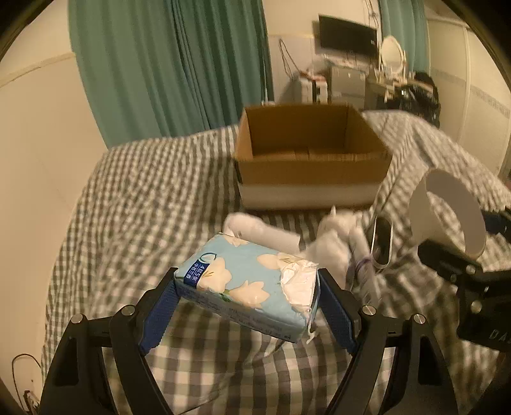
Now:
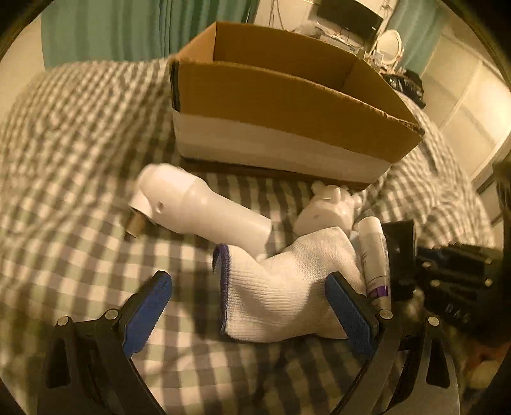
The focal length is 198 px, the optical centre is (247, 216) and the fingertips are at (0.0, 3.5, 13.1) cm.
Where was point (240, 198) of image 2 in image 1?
[283, 228]
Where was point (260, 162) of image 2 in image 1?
[292, 205]
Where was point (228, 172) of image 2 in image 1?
[275, 213]
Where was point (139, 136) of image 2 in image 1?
[216, 198]
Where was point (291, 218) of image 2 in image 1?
[315, 234]
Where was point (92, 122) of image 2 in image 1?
[178, 189]
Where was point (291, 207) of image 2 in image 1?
[315, 228]
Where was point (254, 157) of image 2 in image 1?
[288, 203]
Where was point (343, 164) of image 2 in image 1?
[343, 195]
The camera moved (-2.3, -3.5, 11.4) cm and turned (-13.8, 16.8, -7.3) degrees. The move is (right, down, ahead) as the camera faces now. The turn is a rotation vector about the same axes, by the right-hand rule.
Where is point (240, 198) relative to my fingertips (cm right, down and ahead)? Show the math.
In image 1: (283, 228)
Lens distortion: small
Without the rotation = (283, 228) rotated by (13.8, -16.8, 7.3) degrees = (226, 181)
Disparity in y = 181 - 198 = -17 px
Pixels from centre = 181 - 216 = -35 px
Depth = (focal length · move down - pixels from centre · move ahead) / disparity = (198 · (-3.5) - (-35) · 11.4) / (-17) = (-693 - (-399)) / (-17) = -294 / (-17) = 17.3 cm
Right of the camera = (x - centre x) · depth / focal length = (240 - 247) · 17.3 / 198 = -0.6 cm
Down from the camera = (y - centre y) · depth / focal length = (198 - 216) · 17.3 / 198 = -1.6 cm
From the fingertips = (right, down, depth) - fingertips = (-0.6, -1.6, 17.3) - (0.0, 3.5, 13.1) = (-0.6, -5.1, 4.2) cm
Would closing now pinch that exact spot? no
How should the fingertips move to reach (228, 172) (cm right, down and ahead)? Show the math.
In image 1: (275, 213)
Lens distortion: small
Without the rotation = (275, 213) rotated by (13.8, -16.8, 7.3) degrees = (220, 164)
Disparity in x = 220 - 228 = -8 px, too small to triangulate
Depth by eye ≈ 18.2 cm
Right of the camera = (x - centre x) · depth / focal length = (228 - 247) · 18.2 / 198 = -1.7 cm
Down from the camera = (y - centre y) · depth / focal length = (172 - 216) · 18.2 / 198 = -4.0 cm
From the fingertips = (right, down, depth) - fingertips = (-1.7, -4.0, 18.2) - (0.0, 3.5, 13.1) = (-1.7, -7.5, 5.1) cm
Would closing now pinch that exact spot? no
